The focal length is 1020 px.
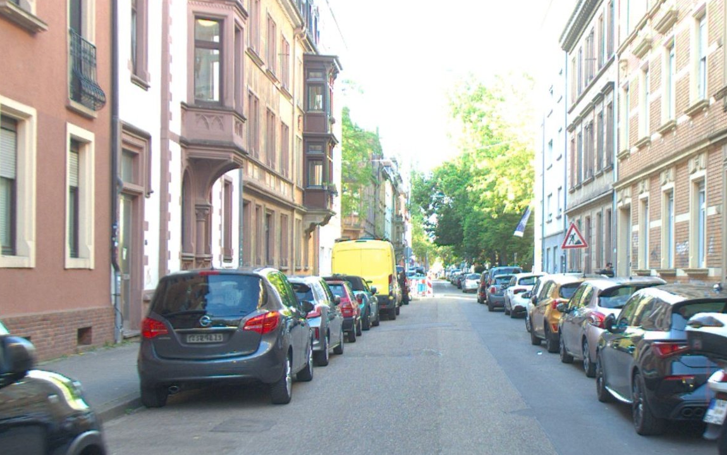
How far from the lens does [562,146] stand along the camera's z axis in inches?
1918

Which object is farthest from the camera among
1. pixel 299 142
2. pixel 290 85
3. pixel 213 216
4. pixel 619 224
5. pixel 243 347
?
pixel 299 142

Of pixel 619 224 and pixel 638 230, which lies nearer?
pixel 638 230

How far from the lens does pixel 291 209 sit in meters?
42.0

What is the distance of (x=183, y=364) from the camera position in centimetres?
1189

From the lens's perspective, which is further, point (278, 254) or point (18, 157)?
point (278, 254)

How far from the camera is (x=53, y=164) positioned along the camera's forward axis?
16.6 meters

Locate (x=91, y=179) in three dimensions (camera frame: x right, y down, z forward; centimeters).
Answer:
(-472, -78, 1844)

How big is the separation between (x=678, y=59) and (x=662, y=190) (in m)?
3.42

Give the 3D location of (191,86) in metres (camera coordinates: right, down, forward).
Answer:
(-4.03, -3.15, 24.74)

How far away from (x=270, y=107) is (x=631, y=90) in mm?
13223

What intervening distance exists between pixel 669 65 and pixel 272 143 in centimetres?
1647

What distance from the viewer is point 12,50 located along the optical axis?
15068 millimetres

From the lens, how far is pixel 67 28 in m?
17.3

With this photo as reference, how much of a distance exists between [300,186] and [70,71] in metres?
28.5

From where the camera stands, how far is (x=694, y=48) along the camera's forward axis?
23.6 meters

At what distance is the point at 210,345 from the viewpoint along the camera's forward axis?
11829 mm

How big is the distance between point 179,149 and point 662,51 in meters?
12.8

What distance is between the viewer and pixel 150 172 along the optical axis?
21934 mm

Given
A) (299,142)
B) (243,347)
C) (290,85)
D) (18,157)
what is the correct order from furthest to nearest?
(299,142), (290,85), (18,157), (243,347)

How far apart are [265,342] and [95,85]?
8.29 metres

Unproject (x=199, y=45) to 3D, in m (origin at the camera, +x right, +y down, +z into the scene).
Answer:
(-3.88, -4.11, 25.04)

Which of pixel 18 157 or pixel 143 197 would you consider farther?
pixel 143 197
